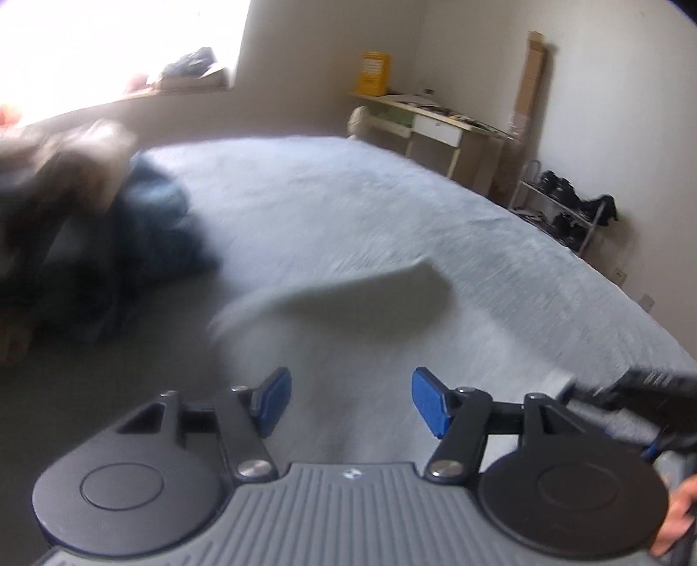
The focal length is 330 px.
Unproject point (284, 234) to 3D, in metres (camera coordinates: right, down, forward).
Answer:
(-0.097, -0.095, 0.464)

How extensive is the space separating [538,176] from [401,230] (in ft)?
4.796

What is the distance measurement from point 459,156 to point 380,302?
1534mm

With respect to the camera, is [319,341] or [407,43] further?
[407,43]

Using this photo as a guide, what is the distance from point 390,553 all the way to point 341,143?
1162 millimetres

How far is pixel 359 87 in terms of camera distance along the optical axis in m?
1.709

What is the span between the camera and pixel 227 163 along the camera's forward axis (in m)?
0.692

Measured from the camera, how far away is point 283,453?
19.2 cm

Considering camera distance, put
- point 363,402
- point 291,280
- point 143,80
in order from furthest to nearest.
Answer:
point 143,80
point 291,280
point 363,402

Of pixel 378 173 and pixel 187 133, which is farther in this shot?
pixel 187 133

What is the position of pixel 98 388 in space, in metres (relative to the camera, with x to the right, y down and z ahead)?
(-0.218, 0.078, 0.209)

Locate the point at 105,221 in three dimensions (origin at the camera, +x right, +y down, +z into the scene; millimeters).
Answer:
(-214, -67, 217)

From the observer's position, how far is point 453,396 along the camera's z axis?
0.319 feet

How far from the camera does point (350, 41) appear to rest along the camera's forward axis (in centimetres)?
155.7

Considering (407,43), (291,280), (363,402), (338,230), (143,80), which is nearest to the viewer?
(363,402)

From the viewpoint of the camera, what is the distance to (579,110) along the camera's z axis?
3.986 ft

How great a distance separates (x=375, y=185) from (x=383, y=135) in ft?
4.409

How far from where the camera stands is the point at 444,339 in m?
0.289

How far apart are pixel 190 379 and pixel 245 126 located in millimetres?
1743

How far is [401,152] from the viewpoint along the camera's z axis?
5.819 ft

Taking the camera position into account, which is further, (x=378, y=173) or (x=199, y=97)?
(x=199, y=97)

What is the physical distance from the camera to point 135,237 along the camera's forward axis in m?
0.271

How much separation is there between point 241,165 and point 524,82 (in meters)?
1.692
